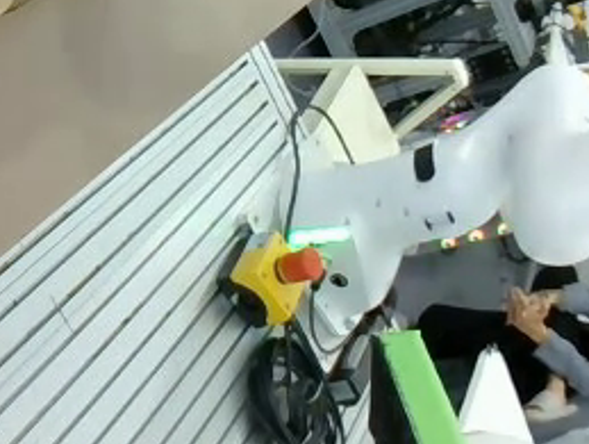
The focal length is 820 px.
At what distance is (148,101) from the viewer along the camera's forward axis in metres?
0.652

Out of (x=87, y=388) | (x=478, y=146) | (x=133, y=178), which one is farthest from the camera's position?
(x=478, y=146)

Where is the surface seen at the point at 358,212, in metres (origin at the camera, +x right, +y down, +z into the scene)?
(0.076, -0.010, 0.980)

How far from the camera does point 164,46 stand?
686mm

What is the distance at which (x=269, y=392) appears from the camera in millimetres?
911

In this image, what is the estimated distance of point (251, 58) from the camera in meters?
1.063

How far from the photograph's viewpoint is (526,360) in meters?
2.708

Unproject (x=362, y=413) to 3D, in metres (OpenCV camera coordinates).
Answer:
(0.098, 0.260, 1.113)

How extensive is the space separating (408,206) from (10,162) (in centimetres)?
53.4

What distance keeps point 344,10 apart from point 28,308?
2.256 meters

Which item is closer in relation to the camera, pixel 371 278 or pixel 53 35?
pixel 53 35

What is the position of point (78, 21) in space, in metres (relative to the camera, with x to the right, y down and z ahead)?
(-0.162, -0.151, 0.598)

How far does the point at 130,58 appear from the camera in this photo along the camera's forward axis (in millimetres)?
643

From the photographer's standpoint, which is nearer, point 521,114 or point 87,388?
point 87,388

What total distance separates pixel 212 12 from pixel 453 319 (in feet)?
7.424

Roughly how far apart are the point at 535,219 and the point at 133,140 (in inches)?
17.87

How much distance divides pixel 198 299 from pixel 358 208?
0.742 ft

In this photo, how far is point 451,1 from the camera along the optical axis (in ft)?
8.268

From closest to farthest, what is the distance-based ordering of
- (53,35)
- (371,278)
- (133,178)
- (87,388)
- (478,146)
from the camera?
(53,35)
(87,388)
(133,178)
(478,146)
(371,278)

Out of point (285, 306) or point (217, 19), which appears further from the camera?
point (285, 306)

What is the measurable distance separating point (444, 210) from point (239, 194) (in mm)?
239

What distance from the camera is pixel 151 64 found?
664 millimetres

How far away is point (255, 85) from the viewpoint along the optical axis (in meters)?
1.058
